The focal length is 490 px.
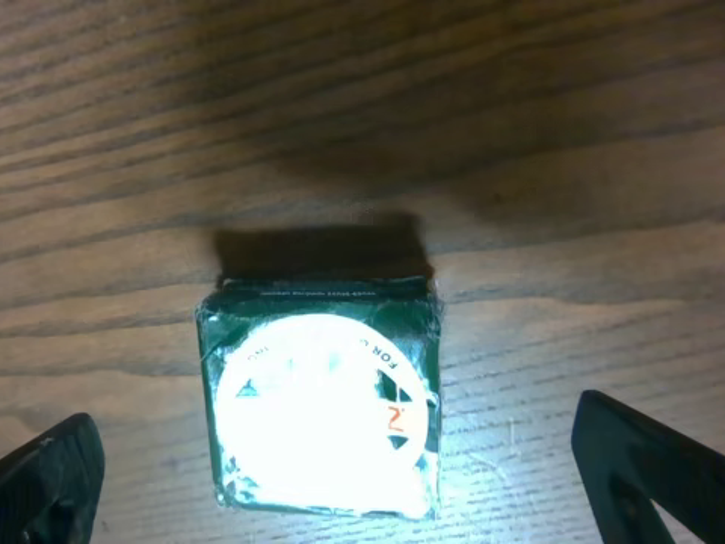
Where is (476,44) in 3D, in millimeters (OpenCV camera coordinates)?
(30, -61, 133)

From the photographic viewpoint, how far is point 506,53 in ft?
0.438

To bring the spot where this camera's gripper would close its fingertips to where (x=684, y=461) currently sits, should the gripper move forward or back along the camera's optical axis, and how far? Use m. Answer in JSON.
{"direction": "back", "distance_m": 0.023}

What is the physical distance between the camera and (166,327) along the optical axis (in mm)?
152

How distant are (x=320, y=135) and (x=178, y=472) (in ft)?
0.398

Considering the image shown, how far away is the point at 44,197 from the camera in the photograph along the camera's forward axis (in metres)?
0.145

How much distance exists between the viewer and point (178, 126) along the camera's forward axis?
0.457 feet

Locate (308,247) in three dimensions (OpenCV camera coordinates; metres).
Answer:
(-0.016, -0.007, 0.146)

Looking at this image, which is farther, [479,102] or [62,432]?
[479,102]

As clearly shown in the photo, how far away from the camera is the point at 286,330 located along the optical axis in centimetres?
12.2

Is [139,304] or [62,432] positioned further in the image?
[139,304]

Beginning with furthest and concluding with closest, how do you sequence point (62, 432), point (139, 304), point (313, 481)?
1. point (139, 304)
2. point (313, 481)
3. point (62, 432)

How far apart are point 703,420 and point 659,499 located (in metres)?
0.104

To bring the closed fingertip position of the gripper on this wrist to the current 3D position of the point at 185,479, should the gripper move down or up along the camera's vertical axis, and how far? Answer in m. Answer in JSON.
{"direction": "down", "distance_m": 0.037}

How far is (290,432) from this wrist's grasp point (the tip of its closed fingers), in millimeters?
35

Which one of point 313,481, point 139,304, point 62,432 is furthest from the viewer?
point 139,304

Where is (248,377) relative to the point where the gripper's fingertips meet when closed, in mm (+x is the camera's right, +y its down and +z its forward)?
(-22, -7, 30)

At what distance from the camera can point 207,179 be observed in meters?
0.142

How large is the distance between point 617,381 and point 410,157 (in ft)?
0.297

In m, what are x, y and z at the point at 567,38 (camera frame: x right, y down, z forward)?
(0.054, -0.061, 0.132)

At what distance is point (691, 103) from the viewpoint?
13.5 centimetres

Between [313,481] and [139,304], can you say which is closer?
[313,481]

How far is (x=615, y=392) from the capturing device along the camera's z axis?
0.498 feet

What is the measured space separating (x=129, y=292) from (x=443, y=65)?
0.379 feet

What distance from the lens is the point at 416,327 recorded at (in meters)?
0.121

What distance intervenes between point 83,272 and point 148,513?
8.8 centimetres
